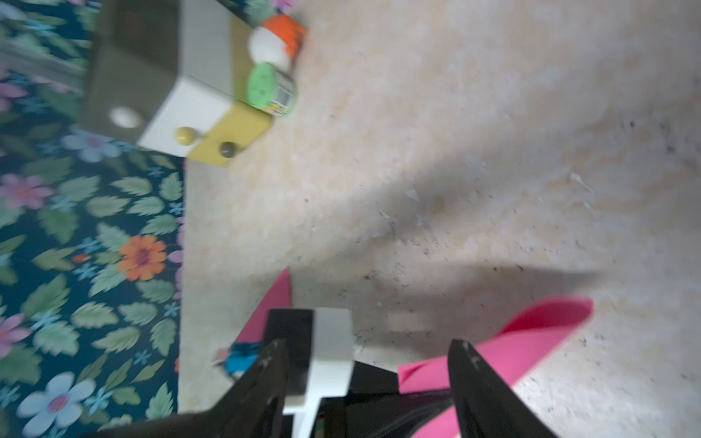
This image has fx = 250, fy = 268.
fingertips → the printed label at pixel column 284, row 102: 410mm
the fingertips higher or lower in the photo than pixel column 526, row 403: higher
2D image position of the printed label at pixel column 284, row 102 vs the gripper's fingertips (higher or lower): higher
